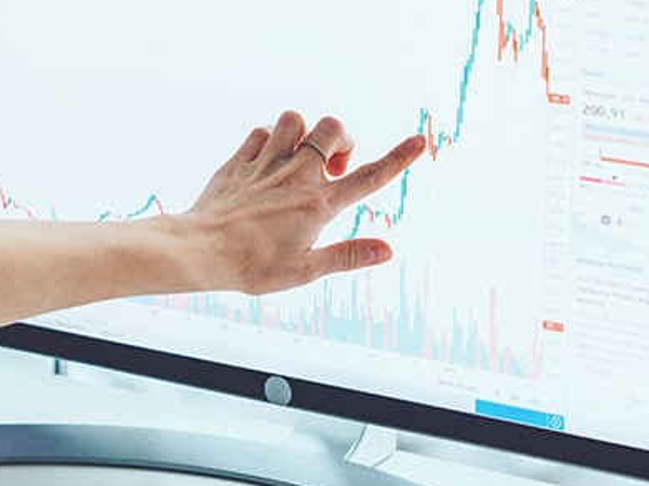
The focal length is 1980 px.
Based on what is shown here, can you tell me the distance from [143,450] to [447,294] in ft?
0.95

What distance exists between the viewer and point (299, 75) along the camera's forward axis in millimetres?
1343

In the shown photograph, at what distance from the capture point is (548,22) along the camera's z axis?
1259 mm

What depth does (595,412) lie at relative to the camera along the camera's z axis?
1.31 metres

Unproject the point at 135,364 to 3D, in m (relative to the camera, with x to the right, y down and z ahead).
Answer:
(-0.14, 0.09, 1.45)

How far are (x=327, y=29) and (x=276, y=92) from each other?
0.19ft

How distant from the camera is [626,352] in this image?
4.21ft

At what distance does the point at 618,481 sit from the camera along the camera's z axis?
5.03ft

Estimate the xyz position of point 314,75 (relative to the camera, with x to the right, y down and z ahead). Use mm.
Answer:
(-7, -112, 1340)

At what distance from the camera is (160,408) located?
62.8 inches

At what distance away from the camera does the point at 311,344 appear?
1.40 m

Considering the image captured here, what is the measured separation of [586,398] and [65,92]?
0.42 m

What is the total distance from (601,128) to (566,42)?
6 centimetres

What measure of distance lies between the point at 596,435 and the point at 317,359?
21 cm

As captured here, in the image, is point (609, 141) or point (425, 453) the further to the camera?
point (425, 453)

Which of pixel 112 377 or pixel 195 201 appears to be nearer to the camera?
pixel 195 201

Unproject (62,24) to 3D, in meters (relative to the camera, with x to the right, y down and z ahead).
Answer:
(-0.19, -0.16, 1.40)

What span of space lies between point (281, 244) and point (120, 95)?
0.56 ft

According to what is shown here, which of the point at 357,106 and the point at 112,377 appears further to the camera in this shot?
the point at 112,377

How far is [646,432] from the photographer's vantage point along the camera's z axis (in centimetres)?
129

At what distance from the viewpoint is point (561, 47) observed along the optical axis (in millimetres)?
1259
